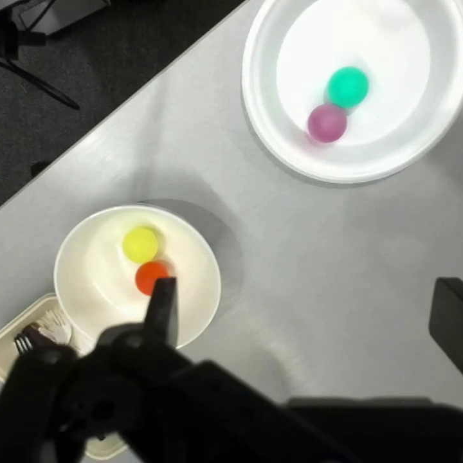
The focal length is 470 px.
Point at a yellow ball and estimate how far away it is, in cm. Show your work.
Pixel: (139, 240)
Endpoints: (140, 227), (140, 263)
Size in the image = 263 − 227 = 36 px
Physical size ≈ 4.0 cm
Distance = focal length × physical size / size in the image = 470 × 4.0 / 36 = 52.2 cm
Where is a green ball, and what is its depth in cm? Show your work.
Pixel: (347, 89)
Endpoints: (339, 105), (357, 68)
Size in the image = √((357 − 339)² + (105 − 68)²) = 41 px
Physical size ≈ 3.8 cm
Distance = focal length × physical size / size in the image = 470 × 3.8 / 41 = 43.6 cm
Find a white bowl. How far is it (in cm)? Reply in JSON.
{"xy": [404, 39], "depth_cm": 46.9}
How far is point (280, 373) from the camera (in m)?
0.62
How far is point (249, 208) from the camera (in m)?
0.54
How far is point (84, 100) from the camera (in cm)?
127.0
